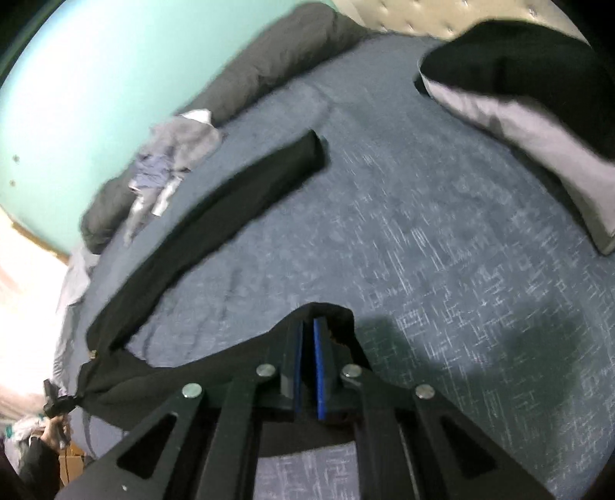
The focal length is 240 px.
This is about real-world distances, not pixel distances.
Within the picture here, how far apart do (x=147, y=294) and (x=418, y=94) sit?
25.66 inches

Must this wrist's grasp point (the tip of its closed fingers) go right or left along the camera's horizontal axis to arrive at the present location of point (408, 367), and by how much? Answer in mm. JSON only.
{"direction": "right", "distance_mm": 70}

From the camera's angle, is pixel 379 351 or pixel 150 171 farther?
pixel 150 171

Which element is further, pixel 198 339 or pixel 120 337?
pixel 120 337

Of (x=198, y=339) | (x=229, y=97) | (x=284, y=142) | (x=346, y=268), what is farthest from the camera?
(x=229, y=97)

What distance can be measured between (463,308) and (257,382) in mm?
147

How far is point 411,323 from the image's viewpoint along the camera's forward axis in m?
0.161

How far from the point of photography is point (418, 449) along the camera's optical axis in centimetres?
5.0

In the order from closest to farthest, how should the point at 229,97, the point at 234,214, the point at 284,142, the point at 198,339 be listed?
1. the point at 198,339
2. the point at 234,214
3. the point at 284,142
4. the point at 229,97

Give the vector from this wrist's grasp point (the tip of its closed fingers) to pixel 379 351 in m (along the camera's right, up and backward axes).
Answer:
(0.053, -0.030, -0.035)

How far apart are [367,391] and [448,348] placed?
10.3cm

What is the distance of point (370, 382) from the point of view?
73 millimetres

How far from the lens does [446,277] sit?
0.161m

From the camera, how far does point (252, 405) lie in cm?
6.2

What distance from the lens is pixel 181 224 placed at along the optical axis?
434 millimetres

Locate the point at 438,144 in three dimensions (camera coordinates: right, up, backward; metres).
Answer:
(0.158, 0.145, -0.227)

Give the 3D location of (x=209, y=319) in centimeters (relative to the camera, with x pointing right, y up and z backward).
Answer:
(-13.6, -7.8, -30.2)

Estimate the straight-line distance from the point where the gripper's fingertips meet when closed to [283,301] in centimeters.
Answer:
12.0

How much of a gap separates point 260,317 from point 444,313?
186mm

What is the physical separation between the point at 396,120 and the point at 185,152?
77.0 centimetres

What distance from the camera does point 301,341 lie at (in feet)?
0.332

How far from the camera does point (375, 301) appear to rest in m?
0.189

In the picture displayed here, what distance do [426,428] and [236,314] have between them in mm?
260

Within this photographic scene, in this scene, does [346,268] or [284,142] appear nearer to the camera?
[346,268]

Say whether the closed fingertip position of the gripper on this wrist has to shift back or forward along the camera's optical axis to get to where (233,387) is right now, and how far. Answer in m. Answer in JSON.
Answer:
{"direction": "back", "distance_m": 0.060}

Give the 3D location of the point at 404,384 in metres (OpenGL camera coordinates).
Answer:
(0.068, -0.085, -0.140)

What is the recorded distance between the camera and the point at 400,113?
298 millimetres
